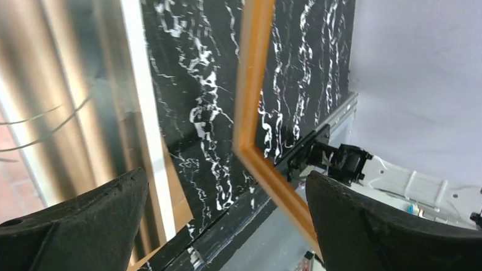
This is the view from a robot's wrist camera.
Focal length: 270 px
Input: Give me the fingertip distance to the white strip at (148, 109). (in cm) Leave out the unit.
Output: 18.1
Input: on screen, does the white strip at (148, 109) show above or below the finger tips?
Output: above
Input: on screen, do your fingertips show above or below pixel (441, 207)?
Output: above
